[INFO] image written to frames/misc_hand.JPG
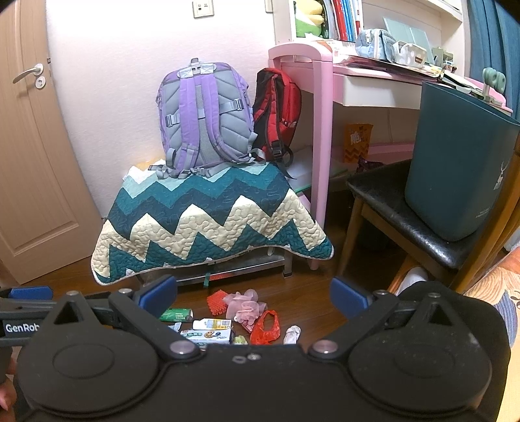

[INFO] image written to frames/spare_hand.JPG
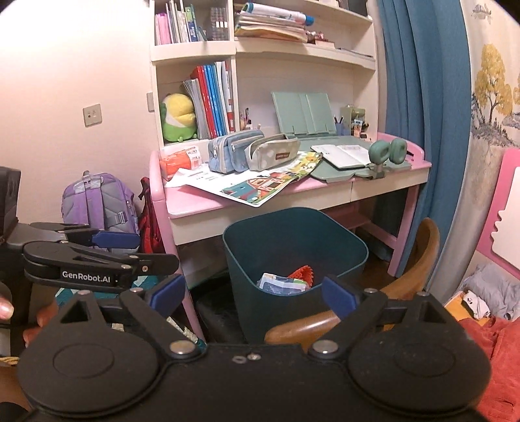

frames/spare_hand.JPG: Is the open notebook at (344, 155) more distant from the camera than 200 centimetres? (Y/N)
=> N
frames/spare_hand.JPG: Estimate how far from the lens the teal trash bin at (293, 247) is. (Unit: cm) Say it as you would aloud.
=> fifty-six centimetres
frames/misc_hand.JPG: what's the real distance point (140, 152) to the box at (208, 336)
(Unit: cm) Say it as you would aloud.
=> eighty-three centimetres
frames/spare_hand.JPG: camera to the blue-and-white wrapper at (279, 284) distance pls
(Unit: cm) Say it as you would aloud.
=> fifty-two centimetres
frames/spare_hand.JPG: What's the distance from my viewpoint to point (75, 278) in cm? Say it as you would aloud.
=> twelve centimetres
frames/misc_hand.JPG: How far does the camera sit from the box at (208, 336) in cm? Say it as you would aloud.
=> seventy centimetres
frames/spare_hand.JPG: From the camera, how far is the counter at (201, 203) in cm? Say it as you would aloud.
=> fifty-seven centimetres
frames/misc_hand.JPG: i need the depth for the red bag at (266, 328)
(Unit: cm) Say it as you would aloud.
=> seventy-six centimetres
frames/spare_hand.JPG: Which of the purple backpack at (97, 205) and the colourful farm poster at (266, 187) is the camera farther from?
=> the purple backpack
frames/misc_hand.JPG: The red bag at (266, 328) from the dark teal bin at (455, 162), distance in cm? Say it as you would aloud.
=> seventy-two centimetres
